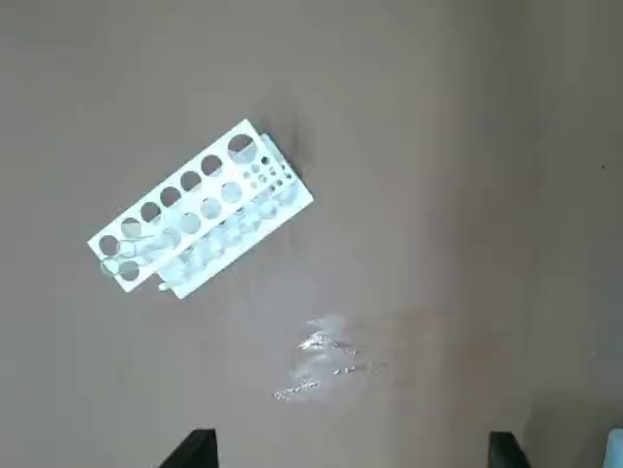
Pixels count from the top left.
- I need to center on the white rack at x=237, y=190. Shift left or right?
- Left
- How far in front of the tool tip does the white rack sit along the tool axis, ignoring sideways offset? In meters, please.
- 0.340 m
- How big a vertical shift, in the gripper frame, aims the gripper at the white rack? In meters, please.
- 0.112 m up
